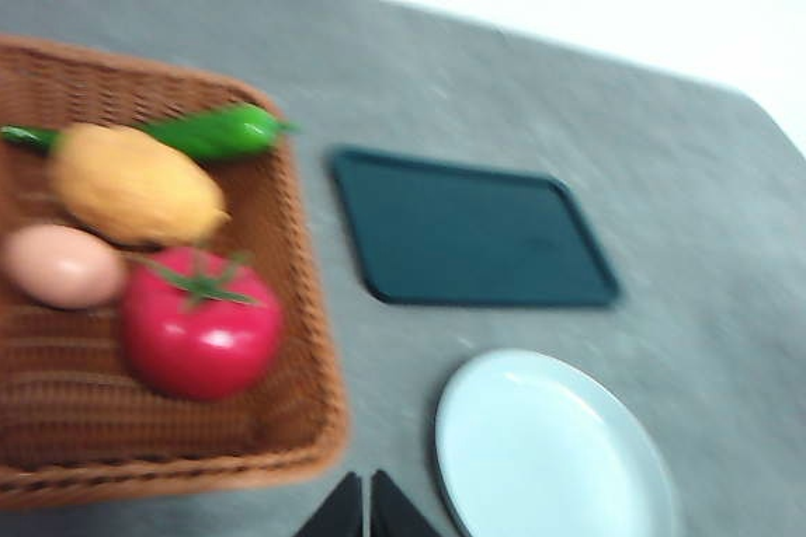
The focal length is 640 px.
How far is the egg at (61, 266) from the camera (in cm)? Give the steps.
Actual span ≈ 4.2 cm
Endpoints: (53, 306), (69, 229)
Span in pixels = √((69 - 53)² + (306 - 229)²) = 79 px
Depth = focal length × actual span / span in pixels = 640 × 4.2 / 79 = 34.0 cm
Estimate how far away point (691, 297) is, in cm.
65.0
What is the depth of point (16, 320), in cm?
34.4
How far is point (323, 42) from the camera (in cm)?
63.8
